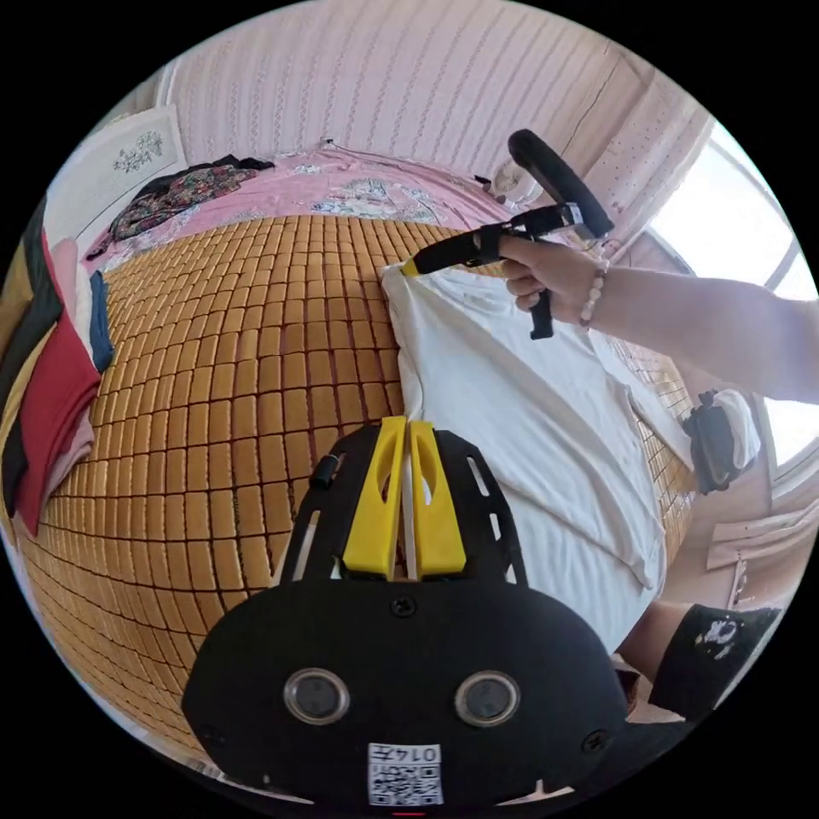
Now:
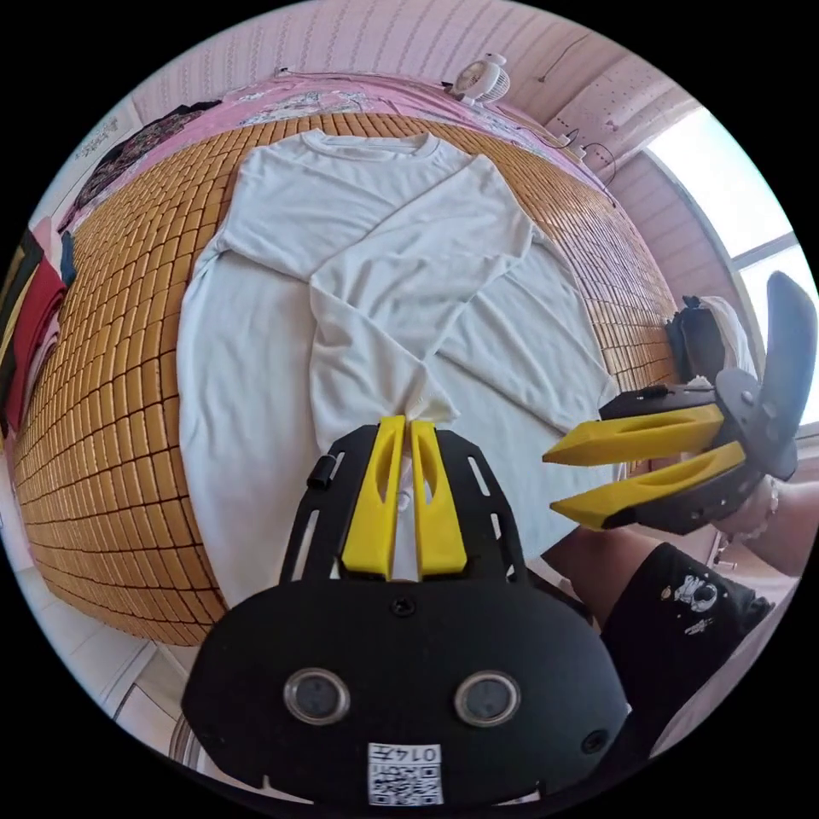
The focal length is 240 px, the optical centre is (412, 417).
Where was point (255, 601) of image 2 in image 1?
on the gripper
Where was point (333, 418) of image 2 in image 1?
hidden
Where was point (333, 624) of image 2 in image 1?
on the gripper
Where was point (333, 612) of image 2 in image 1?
on the gripper
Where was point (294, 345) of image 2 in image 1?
hidden
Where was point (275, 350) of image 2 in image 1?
hidden
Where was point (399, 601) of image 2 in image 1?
on the gripper
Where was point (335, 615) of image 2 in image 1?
on the gripper
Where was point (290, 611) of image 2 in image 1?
on the gripper
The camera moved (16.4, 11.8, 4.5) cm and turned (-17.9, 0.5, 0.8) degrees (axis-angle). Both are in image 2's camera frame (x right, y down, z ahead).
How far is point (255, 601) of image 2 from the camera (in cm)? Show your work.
In image 1: it moves with the camera, so can't triangulate
Estimated depth: about 4.2 cm
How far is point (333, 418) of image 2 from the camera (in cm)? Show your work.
In image 1: hidden, so can't triangulate
Estimated depth: about 17.1 cm
